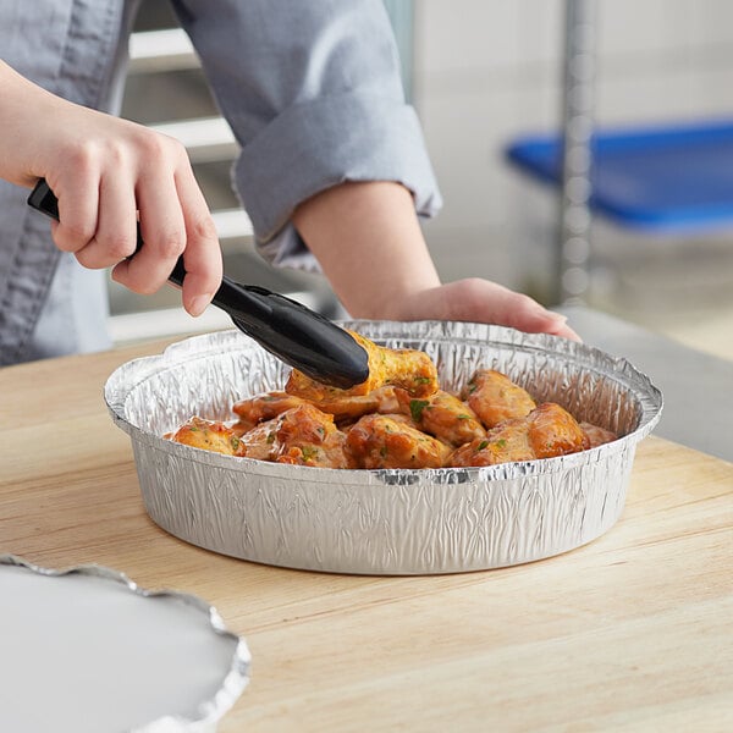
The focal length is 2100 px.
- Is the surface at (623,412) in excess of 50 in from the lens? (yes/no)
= no
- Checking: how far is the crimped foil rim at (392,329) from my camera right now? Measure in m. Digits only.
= 0.991
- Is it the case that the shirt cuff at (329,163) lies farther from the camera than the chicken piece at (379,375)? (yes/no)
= yes
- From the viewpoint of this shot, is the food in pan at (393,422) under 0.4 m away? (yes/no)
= no
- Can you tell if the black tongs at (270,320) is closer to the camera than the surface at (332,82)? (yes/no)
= yes
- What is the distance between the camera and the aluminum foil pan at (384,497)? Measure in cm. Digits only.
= 79.3
